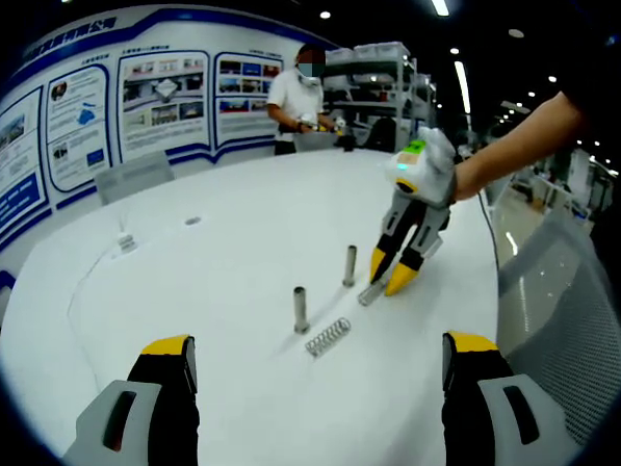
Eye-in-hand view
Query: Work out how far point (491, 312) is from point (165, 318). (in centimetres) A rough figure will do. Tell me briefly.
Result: A straight line from point (491, 312) to point (165, 318) would be 43 centimetres long.
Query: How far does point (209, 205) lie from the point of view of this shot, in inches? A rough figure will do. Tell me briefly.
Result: The camera is separated from point (209, 205) by 22 inches.
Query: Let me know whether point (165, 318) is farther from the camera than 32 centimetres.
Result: no
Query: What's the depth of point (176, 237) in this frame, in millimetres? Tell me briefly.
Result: Looking through the camera, point (176, 237) is about 395 millimetres away.
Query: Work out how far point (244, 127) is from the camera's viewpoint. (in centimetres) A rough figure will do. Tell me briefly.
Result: Point (244, 127) has a depth from the camera of 223 centimetres.
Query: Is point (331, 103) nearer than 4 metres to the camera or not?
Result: yes
